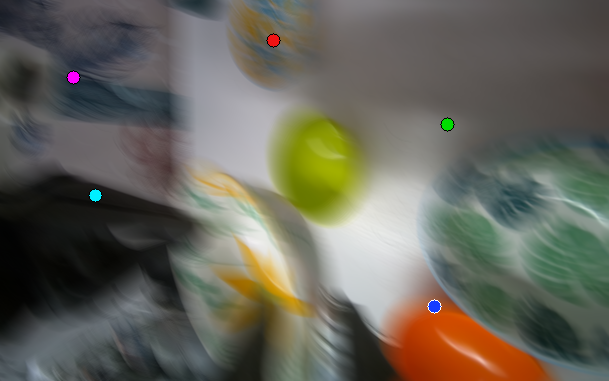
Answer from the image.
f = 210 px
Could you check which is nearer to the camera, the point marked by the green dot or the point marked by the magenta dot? point marked by the green dot
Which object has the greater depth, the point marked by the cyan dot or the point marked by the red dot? point marked by the red dot
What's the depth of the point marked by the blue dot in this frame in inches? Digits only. 6.9
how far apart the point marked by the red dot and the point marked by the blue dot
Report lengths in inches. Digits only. 13.6
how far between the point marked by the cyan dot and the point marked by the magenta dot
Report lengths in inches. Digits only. 21.1
